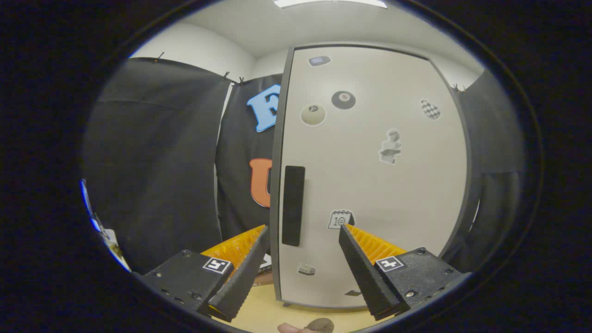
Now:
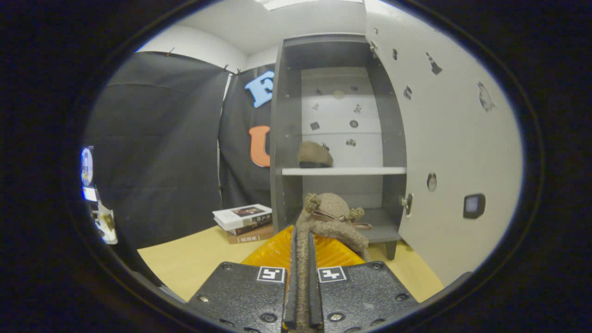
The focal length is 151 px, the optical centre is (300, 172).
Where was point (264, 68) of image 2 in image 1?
[271, 79]
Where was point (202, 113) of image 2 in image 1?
[196, 134]
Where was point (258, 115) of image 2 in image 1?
[260, 142]
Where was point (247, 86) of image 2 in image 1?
[249, 102]
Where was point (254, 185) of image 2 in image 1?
[254, 223]
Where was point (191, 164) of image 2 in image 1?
[185, 194]
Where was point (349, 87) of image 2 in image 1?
hidden
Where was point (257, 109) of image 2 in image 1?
[260, 135]
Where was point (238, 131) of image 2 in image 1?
[238, 158]
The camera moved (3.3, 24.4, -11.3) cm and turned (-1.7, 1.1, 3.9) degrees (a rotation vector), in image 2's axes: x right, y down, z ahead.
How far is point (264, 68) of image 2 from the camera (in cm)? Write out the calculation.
Match in image 1: (271, 79)
Lens distortion: too large to triangulate
Estimated depth ~ 98.0 cm
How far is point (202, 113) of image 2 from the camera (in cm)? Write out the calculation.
Match in image 1: (196, 134)
Lens distortion: too large to triangulate
Estimated depth ~ 85.7 cm
